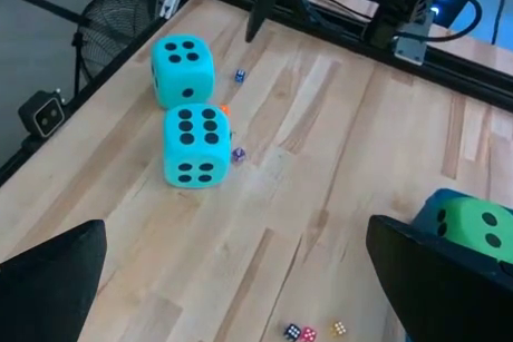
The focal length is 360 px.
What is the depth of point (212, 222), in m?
0.458
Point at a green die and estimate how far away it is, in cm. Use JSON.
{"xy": [478, 224], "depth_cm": 39.3}
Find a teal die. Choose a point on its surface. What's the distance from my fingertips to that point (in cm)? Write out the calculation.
Where the fingertips would meet: pixel (246, 237), depth ≈ 10.9 cm
Teal die: pixel (196, 126), depth ≈ 43.4 cm
Forward = object depth − fingertip depth = 43.4 − 10.9 = 32.5 cm
Right of the fingertips ≈ -2.7 cm
Down from the fingertips ≈ -7.7 cm
Distance = √(forward² + right² + down²) = √(32.5² + (-2.7)² + (-7.7)²) = 33.5 cm
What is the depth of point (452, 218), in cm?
40.4
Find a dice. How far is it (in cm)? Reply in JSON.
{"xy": [293, 332], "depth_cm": 38.5}
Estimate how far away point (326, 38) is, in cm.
68.0
